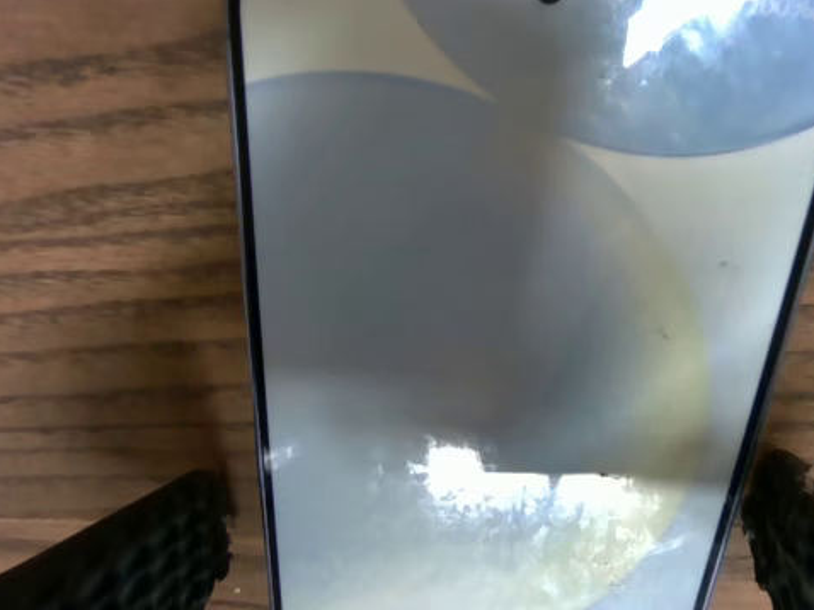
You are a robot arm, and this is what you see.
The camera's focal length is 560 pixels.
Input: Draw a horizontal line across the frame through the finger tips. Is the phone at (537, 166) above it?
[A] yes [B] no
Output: [A]
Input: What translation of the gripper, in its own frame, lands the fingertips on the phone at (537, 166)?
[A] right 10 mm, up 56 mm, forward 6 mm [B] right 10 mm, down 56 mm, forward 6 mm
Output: [A]
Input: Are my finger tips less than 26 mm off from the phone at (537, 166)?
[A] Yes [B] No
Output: [B]
